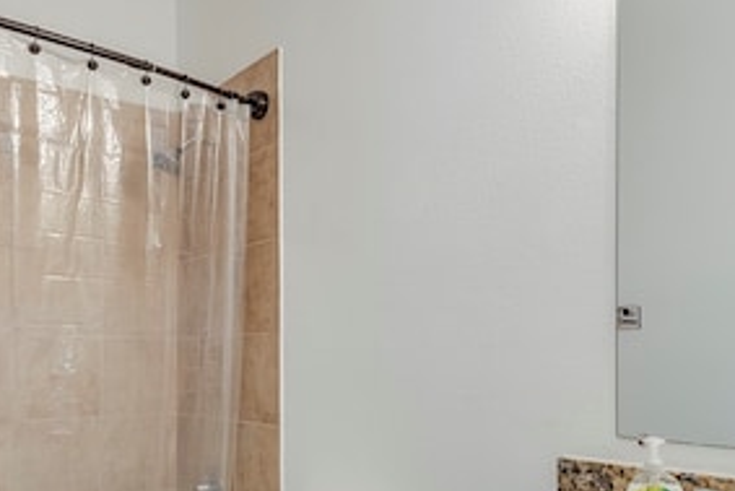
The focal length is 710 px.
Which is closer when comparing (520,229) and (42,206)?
(520,229)

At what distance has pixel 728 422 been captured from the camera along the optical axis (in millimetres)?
1129

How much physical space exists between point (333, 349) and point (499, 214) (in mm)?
679

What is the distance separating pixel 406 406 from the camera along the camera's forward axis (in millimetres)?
1720

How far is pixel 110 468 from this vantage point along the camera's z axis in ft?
7.03

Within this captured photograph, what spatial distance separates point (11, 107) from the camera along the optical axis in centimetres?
213

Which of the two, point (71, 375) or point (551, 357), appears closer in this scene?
point (551, 357)

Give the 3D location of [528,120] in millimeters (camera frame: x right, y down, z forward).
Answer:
(334, -245, 1518)

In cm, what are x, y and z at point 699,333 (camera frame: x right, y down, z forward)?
(58, 16, 121)

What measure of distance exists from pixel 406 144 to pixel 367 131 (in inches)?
6.7

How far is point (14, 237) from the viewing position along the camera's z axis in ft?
7.00

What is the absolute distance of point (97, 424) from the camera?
7.07 feet

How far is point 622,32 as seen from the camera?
137cm

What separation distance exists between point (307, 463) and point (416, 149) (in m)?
0.95

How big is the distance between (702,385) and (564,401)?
27 centimetres

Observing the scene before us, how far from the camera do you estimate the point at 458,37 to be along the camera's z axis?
5.61 ft

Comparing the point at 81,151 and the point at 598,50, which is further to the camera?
the point at 81,151

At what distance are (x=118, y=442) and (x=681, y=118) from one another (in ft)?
5.91

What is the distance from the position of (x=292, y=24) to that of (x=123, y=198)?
736mm

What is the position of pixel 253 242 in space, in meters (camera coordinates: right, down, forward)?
(-0.37, 0.01, 2.37)

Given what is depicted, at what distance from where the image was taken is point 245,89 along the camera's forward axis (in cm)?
249
